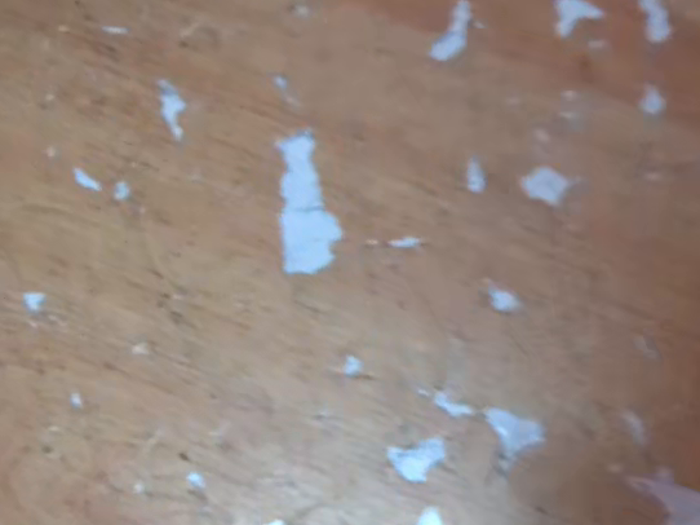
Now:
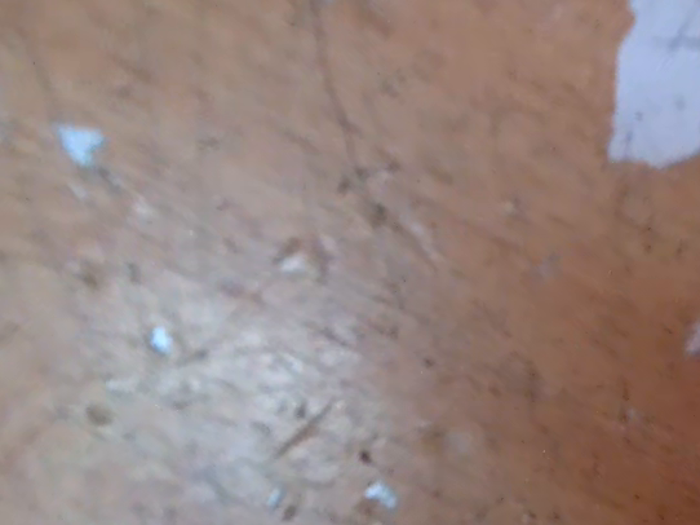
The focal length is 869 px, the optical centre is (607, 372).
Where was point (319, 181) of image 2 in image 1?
[147, 304]
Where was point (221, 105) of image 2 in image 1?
[97, 272]
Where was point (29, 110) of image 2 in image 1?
[10, 287]
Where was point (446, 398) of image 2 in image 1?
[222, 417]
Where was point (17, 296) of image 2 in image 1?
[6, 385]
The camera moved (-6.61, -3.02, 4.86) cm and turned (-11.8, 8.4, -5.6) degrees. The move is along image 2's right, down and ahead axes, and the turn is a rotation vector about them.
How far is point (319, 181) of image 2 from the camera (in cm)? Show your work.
In image 1: (147, 304)
Lens distortion: small, but non-square pixels can throw off triangulation
Depth ≈ 7.2 cm
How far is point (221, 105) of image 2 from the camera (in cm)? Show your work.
In image 1: (97, 272)
Lens distortion: small, but non-square pixels can throw off triangulation
Depth ≈ 7.0 cm
